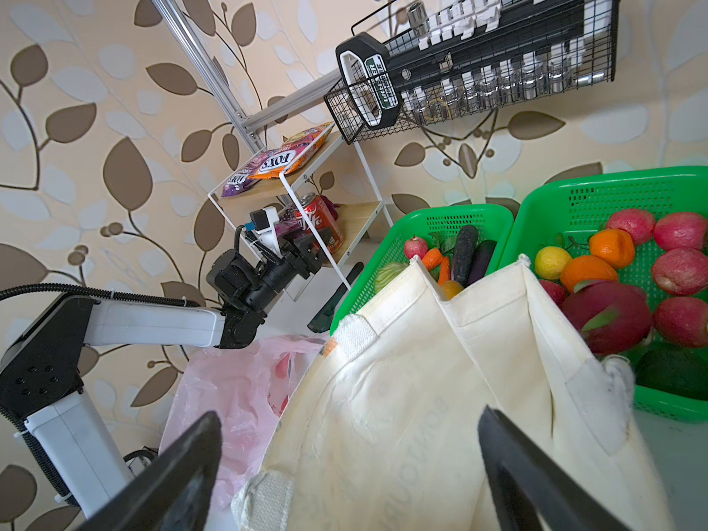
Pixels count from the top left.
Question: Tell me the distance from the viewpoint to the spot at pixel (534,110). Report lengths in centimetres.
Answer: Approximately 50 cm

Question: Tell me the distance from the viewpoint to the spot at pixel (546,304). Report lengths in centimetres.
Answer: Approximately 21 cm

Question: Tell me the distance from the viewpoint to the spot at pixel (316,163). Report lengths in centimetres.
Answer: Approximately 53 cm

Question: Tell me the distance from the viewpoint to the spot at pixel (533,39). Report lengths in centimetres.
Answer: Approximately 31 cm

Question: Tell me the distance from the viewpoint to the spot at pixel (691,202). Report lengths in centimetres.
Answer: Approximately 45 cm

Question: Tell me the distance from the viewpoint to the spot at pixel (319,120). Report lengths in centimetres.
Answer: Approximately 73 cm

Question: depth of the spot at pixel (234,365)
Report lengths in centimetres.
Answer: Approximately 64 cm

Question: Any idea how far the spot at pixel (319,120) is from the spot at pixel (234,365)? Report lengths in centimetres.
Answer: Approximately 57 cm

